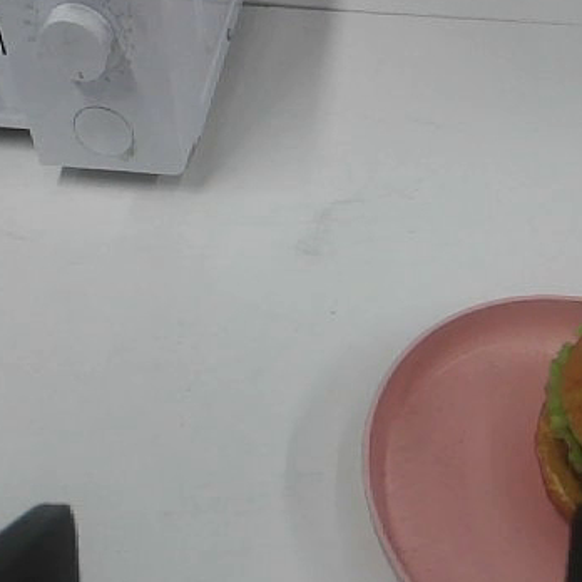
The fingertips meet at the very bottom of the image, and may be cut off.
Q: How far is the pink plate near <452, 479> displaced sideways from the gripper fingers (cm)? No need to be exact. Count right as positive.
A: +6
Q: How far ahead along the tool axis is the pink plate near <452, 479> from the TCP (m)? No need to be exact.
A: 0.24
